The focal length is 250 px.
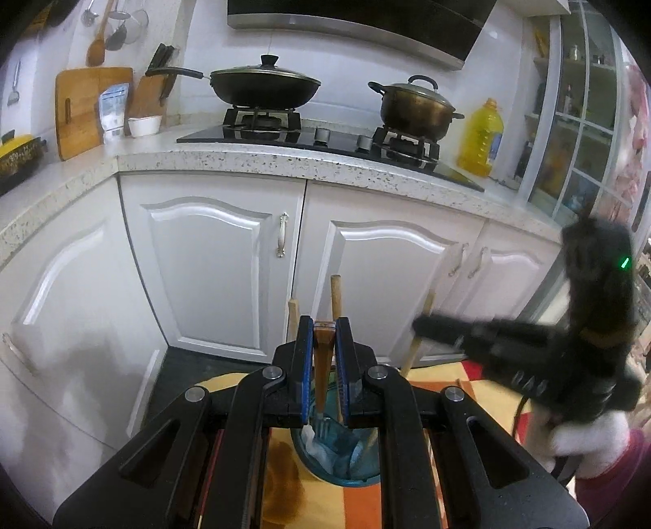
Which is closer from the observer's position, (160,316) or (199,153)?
(199,153)

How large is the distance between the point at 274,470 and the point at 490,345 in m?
0.290

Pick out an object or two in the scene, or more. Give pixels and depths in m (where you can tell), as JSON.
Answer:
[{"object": "white pouch", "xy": [112, 107]}, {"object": "brown-handled fork", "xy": [324, 383]}, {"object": "blue cup", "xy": [342, 460], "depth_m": 0.206}]

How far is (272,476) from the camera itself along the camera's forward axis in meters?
0.227

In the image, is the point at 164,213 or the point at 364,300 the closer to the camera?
the point at 164,213

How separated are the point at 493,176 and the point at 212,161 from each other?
4.043 feet

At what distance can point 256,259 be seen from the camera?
1.873 feet

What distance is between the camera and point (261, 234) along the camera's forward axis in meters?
0.531

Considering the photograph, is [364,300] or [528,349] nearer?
[528,349]

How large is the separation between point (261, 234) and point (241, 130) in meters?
0.319

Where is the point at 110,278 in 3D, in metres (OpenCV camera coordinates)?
(-0.512, 0.029, 0.444)

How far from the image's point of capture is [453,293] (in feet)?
2.185

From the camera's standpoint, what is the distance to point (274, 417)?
0.215 feet

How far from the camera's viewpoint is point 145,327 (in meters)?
0.630

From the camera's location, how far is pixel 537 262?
0.615 meters

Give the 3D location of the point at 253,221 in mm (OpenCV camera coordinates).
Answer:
(-145, -96, 510)

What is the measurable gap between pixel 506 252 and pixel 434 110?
0.461 m

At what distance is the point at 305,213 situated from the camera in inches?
20.01
